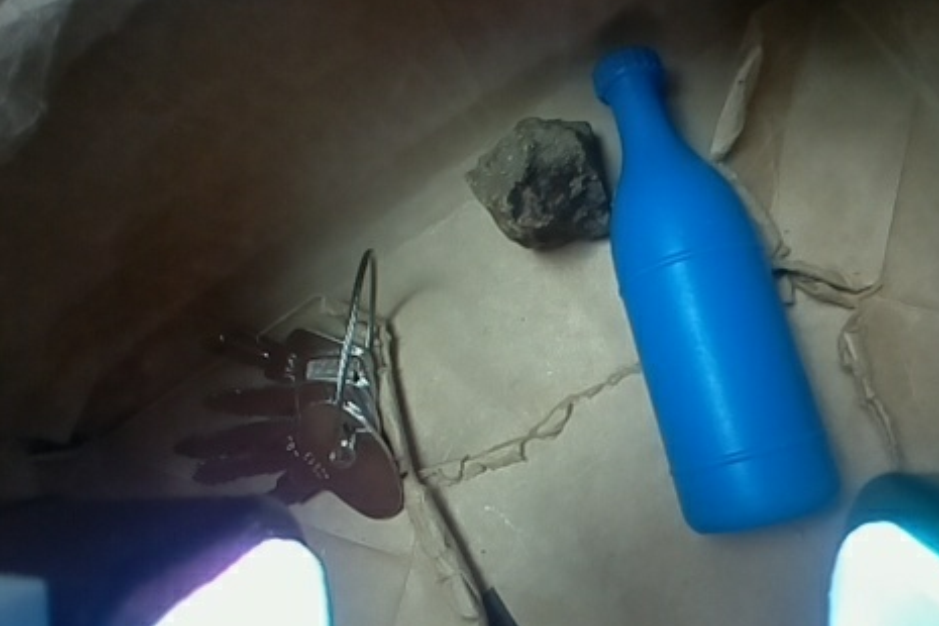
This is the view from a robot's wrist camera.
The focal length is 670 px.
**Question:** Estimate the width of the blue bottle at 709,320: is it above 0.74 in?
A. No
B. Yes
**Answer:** B

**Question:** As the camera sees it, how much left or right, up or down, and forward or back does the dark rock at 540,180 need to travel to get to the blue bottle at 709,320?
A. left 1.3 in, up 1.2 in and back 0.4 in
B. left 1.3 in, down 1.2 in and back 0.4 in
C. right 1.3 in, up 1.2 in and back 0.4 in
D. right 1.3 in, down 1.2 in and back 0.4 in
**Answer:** D

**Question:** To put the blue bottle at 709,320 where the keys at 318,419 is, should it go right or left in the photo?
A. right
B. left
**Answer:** B

